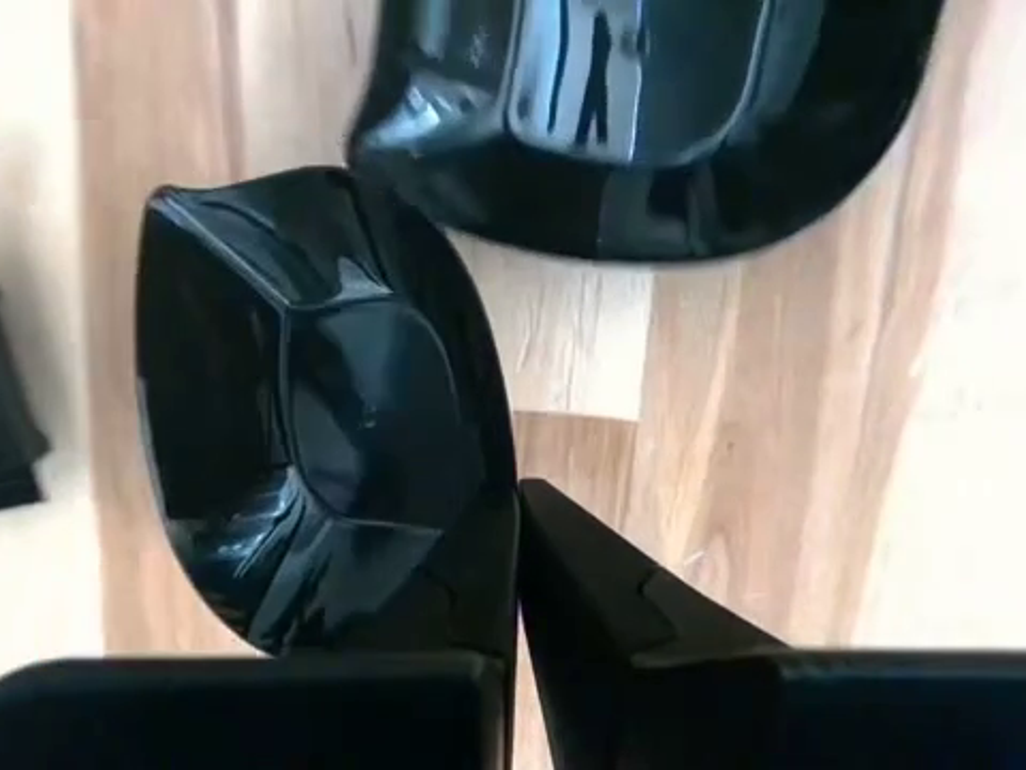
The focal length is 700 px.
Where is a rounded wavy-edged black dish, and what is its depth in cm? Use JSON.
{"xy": [670, 157], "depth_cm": 13.3}
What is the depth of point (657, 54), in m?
0.130
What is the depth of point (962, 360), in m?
0.140
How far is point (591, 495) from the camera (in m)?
0.158
